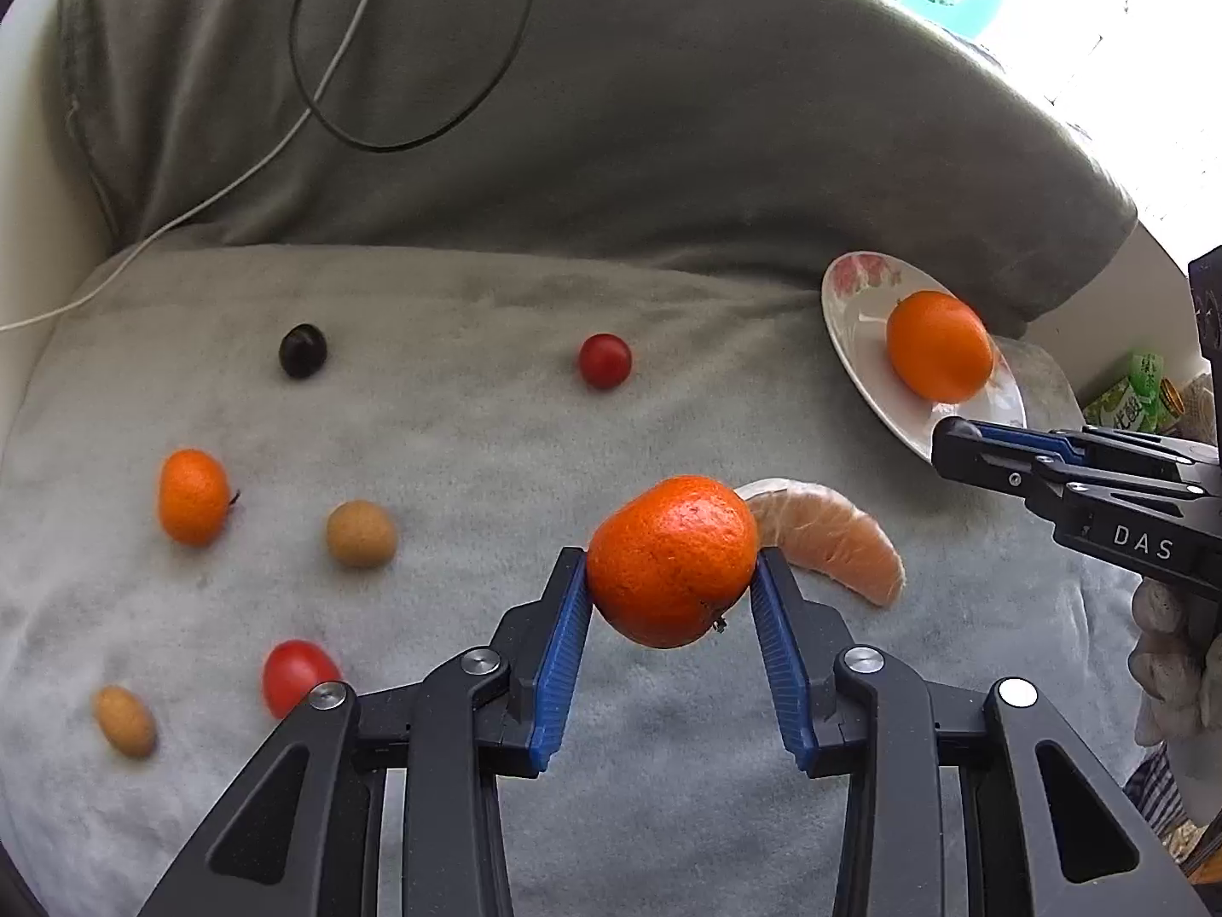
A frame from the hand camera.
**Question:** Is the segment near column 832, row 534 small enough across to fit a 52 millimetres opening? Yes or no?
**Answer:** Yes.

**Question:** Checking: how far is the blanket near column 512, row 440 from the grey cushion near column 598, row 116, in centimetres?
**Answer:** 17.1 centimetres.

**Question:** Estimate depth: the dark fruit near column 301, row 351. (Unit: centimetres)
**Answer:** 18.6 centimetres.

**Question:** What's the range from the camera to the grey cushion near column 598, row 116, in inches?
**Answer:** 9.4 inches.

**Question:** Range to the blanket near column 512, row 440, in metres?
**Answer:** 0.218 metres.

